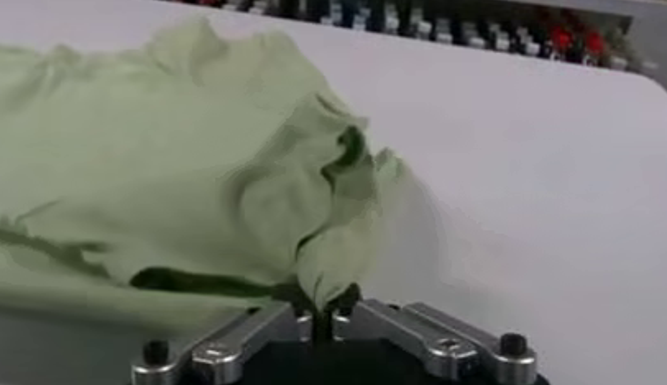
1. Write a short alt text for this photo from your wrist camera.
A robot gripper at the edge of a crumpled pale green cloth on a white surface.
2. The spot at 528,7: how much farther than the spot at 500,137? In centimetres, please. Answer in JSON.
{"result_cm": 105.6}
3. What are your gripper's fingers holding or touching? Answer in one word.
Fabric
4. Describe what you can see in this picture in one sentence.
Two metal gripper fingers meet at a rumpled light green piece of fabric lying on a smooth white surface, with a row of small blurry objects, some of them red, along the top edge.
